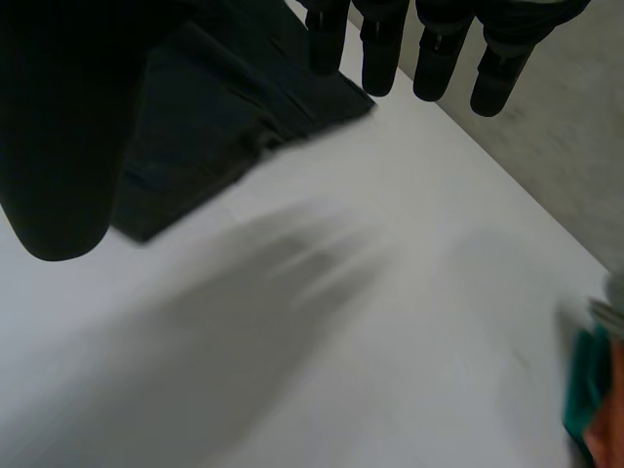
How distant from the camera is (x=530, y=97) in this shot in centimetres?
59.2

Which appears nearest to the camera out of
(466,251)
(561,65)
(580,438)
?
(580,438)

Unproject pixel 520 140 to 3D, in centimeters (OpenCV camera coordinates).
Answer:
(34.3, -14.6, 61.8)

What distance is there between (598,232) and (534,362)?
1.193 feet

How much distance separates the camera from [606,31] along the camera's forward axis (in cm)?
51.4

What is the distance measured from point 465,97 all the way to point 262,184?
1.696 feet

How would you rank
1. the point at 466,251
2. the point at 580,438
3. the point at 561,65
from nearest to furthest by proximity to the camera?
the point at 580,438 → the point at 466,251 → the point at 561,65

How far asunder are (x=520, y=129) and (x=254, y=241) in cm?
55.0

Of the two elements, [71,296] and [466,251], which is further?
[466,251]

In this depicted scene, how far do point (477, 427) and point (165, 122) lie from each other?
0.971ft

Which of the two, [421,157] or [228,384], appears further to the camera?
[421,157]

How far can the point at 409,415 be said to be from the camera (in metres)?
0.231

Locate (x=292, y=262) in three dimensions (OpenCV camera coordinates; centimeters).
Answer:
(-1.0, 2.1, 25.5)

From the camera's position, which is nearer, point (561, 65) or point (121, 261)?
point (121, 261)

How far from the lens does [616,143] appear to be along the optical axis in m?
0.538

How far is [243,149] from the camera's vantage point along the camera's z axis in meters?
0.291

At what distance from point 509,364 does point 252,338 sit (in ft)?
0.754

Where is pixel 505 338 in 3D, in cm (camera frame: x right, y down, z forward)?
(17.2, 9.4, 33.2)

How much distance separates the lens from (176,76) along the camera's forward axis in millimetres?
291

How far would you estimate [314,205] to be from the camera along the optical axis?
11.90 inches

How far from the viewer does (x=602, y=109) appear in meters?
0.539

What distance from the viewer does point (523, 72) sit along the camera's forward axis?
590 millimetres

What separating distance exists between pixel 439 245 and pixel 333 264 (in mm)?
139
